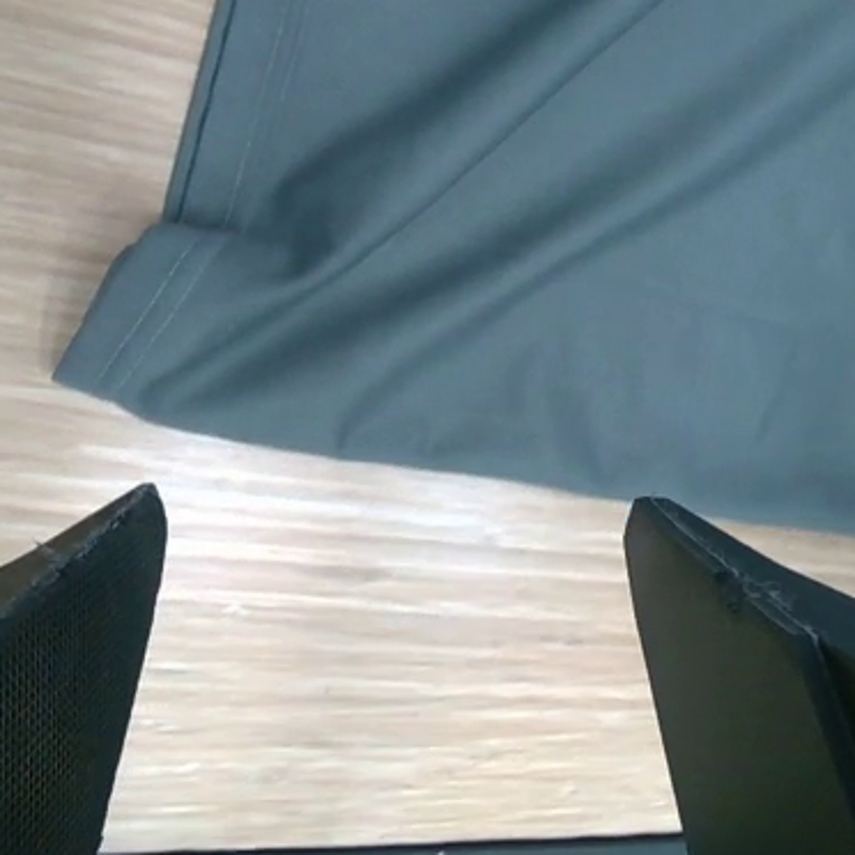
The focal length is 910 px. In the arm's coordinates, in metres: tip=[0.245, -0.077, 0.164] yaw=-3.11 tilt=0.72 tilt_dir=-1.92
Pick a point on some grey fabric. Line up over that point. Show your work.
Grey fabric: pixel (704, 171)
Spot straight below the gripper: (262, 352)
Offset right in the picture: about 0.159 m
Offset up in the picture: about 0.058 m
Picture right, in the arm's axes = (cos(yaw), sin(yaw)) = (cos(-3.11), sin(-3.11)) = (-1.000, -0.032)
Picture up, in the arm's axes = (-sin(yaw), cos(yaw)) = (0.032, -1.000)
Move = offset right * picture right + offset up * picture up = 0.159 * (-1.000, -0.032) + 0.058 * (0.032, -1.000) = (-0.157, -0.063) m
Goal = tip + move = (0.245, -0.077) + (-0.157, -0.063) = (0.088, -0.140) m
Length of the move = sqrt((-0.157)^2 + (-0.063)^2) = 0.169 m
Already lined up (within 0.02 m)? 0.169 >= 0.02, so no
